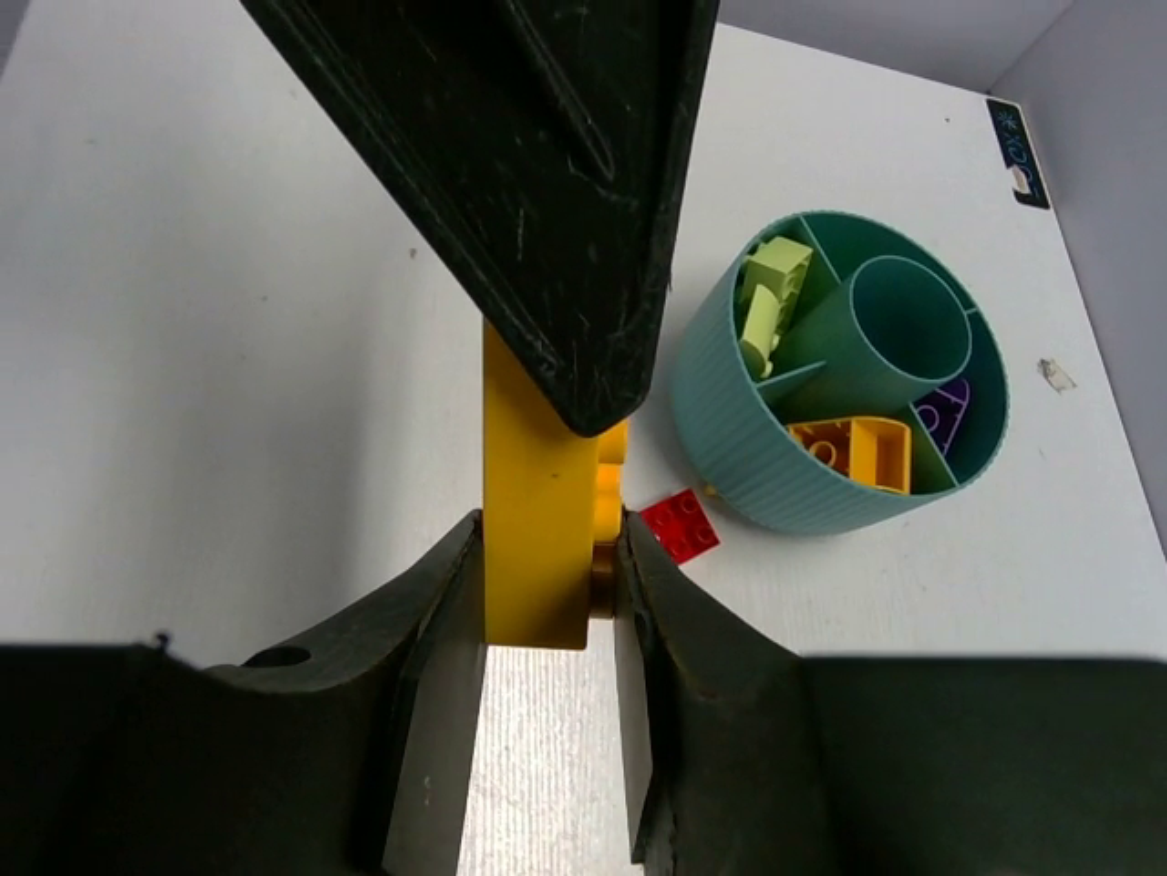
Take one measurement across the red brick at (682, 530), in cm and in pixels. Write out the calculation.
Actual span ~ 3.1 cm
Edge pixels: (664, 499), (696, 555)
Apparent span = sqrt((696 - 664)**2 + (555 - 499)**2) = 64 px
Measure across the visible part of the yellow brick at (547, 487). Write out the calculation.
Actual span ~ 2.4 cm
Edge pixels: (484, 487), (620, 487)
Apparent span = 620 - 484 = 136 px
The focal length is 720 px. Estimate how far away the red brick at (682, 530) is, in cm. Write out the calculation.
Distance from the camera = focal length * actual span / apparent span = 720 * 3.1 / 64 = 34.9 cm
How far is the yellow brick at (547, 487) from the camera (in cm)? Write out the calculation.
Distance from the camera = focal length * actual span / apparent span = 720 * 2.4 / 136 = 12.7 cm
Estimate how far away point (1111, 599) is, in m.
0.436
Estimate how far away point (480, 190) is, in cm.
9.2
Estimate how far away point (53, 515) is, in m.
0.291
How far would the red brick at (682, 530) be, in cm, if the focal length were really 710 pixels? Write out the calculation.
Distance from the camera = focal length * actual span / apparent span = 710 * 3.1 / 64 = 34.4 cm
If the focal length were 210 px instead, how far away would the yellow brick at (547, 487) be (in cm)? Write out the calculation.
Distance from the camera = focal length * actual span / apparent span = 210 * 2.4 / 136 = 3.7 cm
